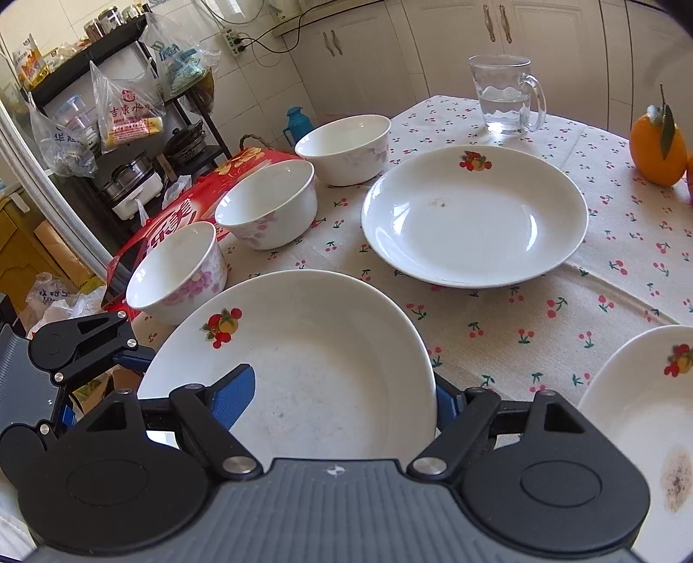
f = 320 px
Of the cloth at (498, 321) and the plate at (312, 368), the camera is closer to the plate.
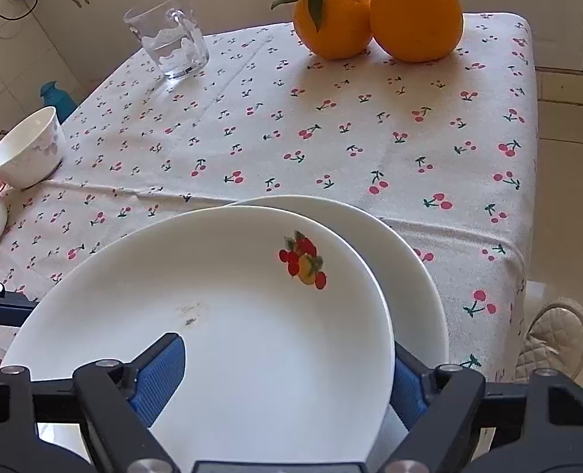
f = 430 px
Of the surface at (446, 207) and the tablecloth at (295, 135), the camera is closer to the surface at (446, 207).
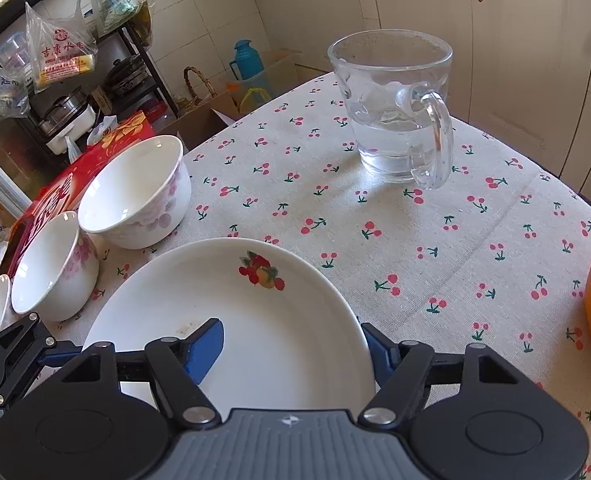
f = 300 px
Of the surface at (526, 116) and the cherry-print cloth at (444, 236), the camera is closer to the cherry-print cloth at (444, 236).
